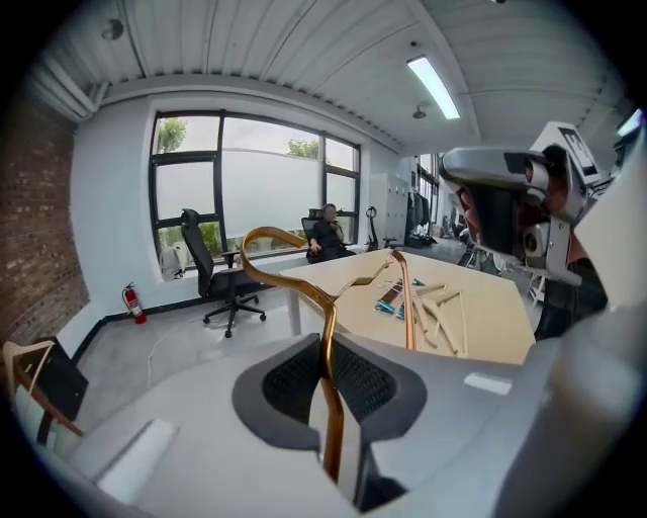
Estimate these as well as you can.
how far away is the point at <239, 181> from the point at <414, 200>
I need it in m. No need to be exact.
approximately 3.8m
Can you measure the point at <390, 198> to the point at <230, 258> in m? No need to be exact.
approximately 2.7m
how far away is the point at <239, 181> from the camera in this shot
I need it in m. No need to be exact.
approximately 1.8m
What's the range from the camera to the point at <230, 258> in m? No need to be exact.
approximately 1.5m
Determine whether the point at <414, 200> or the point at <227, 339> is closer to the camera.
the point at <227, 339>
camera to the point at <390, 198> longer than camera to the point at <220, 222>?
yep
